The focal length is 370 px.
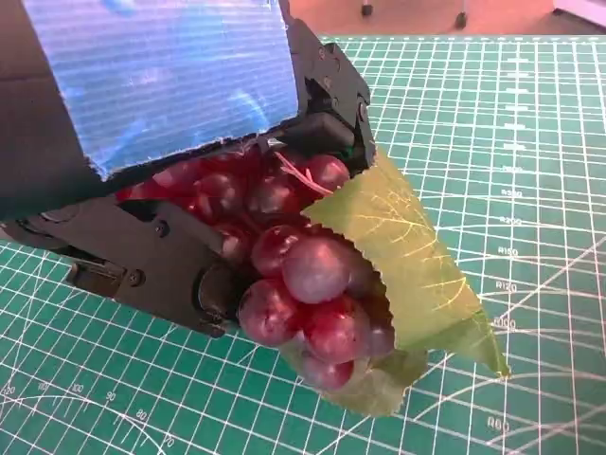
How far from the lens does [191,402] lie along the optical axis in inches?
6.67

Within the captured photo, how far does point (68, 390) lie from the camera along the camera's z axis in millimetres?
184

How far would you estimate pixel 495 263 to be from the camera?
0.18 metres

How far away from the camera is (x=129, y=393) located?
0.18 m

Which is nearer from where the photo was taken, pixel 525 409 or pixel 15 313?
pixel 525 409

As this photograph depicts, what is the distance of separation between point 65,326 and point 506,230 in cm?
24.5

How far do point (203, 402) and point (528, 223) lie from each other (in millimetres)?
184

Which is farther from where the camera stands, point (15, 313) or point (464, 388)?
point (15, 313)

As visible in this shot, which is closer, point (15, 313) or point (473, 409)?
point (473, 409)

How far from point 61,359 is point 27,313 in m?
0.04

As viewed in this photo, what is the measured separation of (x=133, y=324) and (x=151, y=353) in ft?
0.07

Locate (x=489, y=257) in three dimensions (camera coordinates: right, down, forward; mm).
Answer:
(93, 14, 184)

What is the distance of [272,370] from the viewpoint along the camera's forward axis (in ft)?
0.56

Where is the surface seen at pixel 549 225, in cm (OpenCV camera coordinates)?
(12.7, -0.2, 18.8)

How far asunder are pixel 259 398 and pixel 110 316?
0.10m

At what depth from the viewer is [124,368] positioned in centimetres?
18.6

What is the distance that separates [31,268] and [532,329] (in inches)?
11.22

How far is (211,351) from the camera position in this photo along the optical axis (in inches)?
7.21

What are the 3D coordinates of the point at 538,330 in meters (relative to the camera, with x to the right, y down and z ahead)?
(0.103, 0.044, 0.160)

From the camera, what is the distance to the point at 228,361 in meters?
0.18

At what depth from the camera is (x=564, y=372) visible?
0.15 metres
